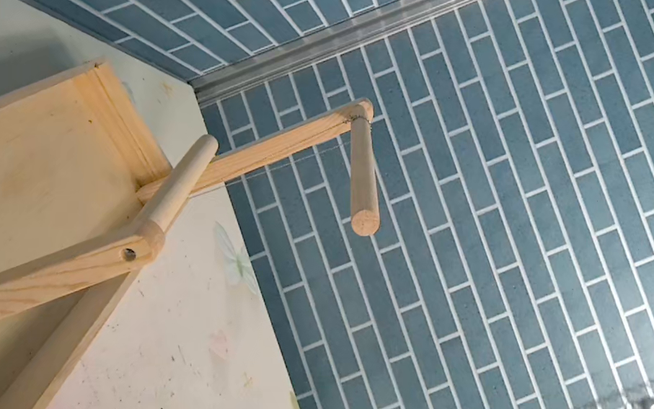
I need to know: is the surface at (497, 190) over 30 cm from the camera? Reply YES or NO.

YES

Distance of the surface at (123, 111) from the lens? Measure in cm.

Roughly 52.8 cm from the viewpoint.

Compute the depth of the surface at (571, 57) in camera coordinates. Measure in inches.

It's 26.6 in away.

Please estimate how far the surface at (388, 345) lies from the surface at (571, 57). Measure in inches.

Just about 20.0 in.

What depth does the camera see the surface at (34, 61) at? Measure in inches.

About 19.3 in from the camera.

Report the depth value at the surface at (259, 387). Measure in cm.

About 66.3 cm from the camera.

